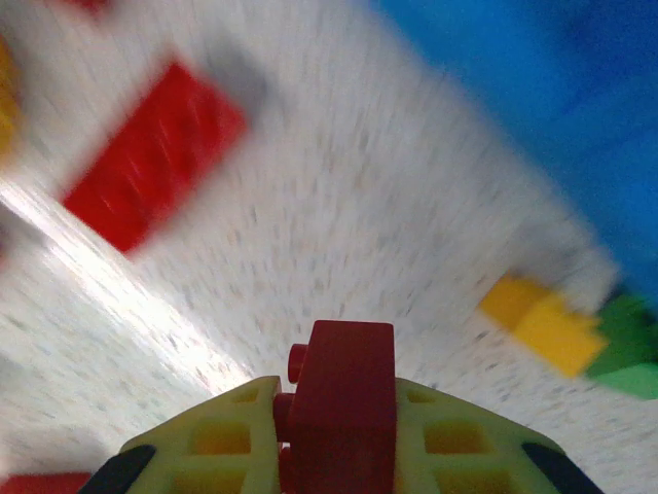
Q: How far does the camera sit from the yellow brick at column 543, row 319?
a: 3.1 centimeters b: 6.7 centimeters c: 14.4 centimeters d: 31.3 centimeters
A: c
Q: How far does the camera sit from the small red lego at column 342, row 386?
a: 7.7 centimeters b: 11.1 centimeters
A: a
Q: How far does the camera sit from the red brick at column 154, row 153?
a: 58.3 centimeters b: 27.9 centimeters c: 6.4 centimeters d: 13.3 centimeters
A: d
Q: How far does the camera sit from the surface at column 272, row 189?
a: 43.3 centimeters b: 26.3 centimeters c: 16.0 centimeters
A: c
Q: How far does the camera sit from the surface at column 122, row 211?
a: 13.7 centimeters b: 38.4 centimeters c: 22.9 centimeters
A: a
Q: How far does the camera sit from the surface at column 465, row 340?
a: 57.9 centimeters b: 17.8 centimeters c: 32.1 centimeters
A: b
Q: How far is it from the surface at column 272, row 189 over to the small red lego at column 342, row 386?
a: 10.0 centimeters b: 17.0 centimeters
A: a
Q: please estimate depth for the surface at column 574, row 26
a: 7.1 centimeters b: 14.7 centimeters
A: b
